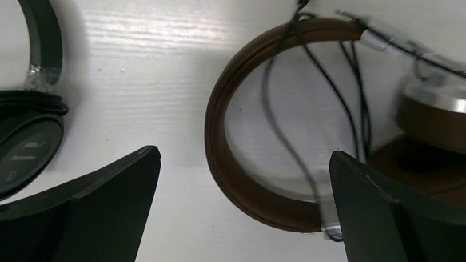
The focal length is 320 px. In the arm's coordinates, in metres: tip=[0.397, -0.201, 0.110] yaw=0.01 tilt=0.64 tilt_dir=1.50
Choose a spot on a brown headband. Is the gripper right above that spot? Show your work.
Brown headband: at (276, 211)
Spot straight below the gripper: (241, 113)
Offset right in the picture ≈ 0.024 m
Offset up in the picture ≈ -0.069 m
Picture right, in the arm's axes = (cos(yaw), sin(yaw)) = (cos(0.01), sin(0.01)) = (1.000, 0.010)
Picture up, in the arm's axes = (-sin(yaw), cos(yaw)) = (-0.010, 1.000)
Move = offset right × picture right + offset up × picture up = 0.024 × (1.000, 0.010) + (-0.069) × (-0.010, 1.000) = (0.025, -0.069) m
Goal = tip + move = (0.397, -0.201) + (0.025, -0.069) = (0.422, -0.270) m
Distance to move = √(0.025² + (-0.069)²) = 0.073 m
Lined up (within 0.02 m)? 0.073 ≥ 0.02, so no
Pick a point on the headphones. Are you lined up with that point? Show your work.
Headphones: at (33, 112)
Spot straight below the gripper: (241, 113)
Offset right in the picture ≈ -0.129 m
Offset up in the picture ≈ 0.010 m
Picture right, in the arm's axes = (cos(yaw), sin(yaw)) = (cos(0.01), sin(0.01)) = (1.000, 0.010)
Picture up, in the arm's axes = (-sin(yaw), cos(yaw)) = (-0.010, 1.000)
Move = offset right × picture right + offset up × picture up = -0.129 × (1.000, 0.010) + 0.010 × (-0.010, 1.000) = (-0.129, 0.009) m
Goal = tip + move = (0.397, -0.201) + (-0.129, 0.009) = (0.268, -0.192) m
Distance to move = √((-0.129)² + 0.009²) = 0.129 m
Lined up (within 0.02 m)? 0.129 ≥ 0.02, so no
